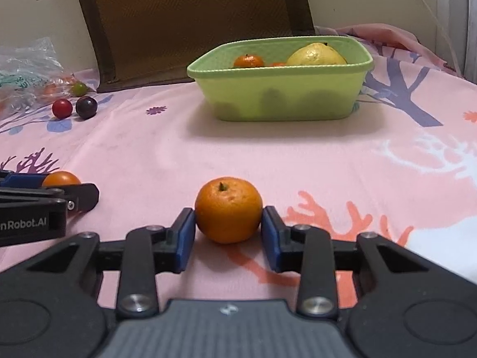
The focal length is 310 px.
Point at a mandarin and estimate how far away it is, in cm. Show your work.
Position in the image: (229, 210)
Edge pixels: (228, 176), (228, 244)
Span in pixels = 244 - 176 = 68 px
Real span ≈ 3.2 cm
Distance = focal length · real span / span in pixels = 310 · 3.2 / 68 = 14.6 cm
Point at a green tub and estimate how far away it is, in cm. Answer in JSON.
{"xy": [281, 93], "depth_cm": 25.3}
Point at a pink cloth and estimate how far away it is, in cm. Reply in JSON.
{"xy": [419, 167], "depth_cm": 18.3}
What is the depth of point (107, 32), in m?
0.500
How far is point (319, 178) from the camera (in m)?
0.193
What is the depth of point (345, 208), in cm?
16.5
